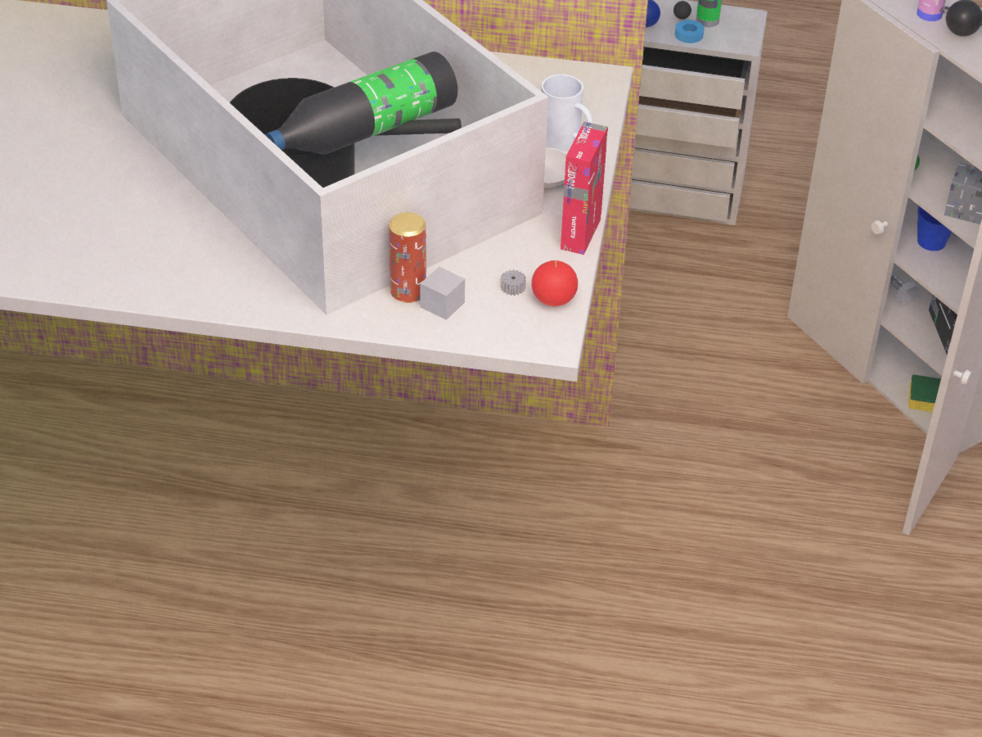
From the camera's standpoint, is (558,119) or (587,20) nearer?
(558,119)

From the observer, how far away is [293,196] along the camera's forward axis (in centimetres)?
270.3

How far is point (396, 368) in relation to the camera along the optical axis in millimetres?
3944

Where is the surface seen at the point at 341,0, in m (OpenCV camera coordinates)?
(-0.248, -0.611, 3.178)

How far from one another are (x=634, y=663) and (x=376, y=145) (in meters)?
1.100

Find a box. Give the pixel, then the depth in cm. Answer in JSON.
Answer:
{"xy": [583, 187], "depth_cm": 280.4}

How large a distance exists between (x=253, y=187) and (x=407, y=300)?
0.281 m

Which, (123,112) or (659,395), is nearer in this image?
(123,112)

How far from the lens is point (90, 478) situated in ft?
12.548

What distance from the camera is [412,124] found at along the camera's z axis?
114.04 inches

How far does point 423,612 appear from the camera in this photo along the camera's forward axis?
11.796 ft

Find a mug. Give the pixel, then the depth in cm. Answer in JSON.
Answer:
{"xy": [564, 110], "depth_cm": 302.1}

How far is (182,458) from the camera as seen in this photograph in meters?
3.871

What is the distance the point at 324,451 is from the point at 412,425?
194mm

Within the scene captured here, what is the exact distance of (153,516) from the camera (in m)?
3.755

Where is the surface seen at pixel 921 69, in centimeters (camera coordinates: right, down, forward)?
(79.4, -55.3, 353.4)

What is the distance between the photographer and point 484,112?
2952mm

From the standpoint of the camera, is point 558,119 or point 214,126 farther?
point 558,119

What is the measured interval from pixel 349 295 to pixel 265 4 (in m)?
0.640
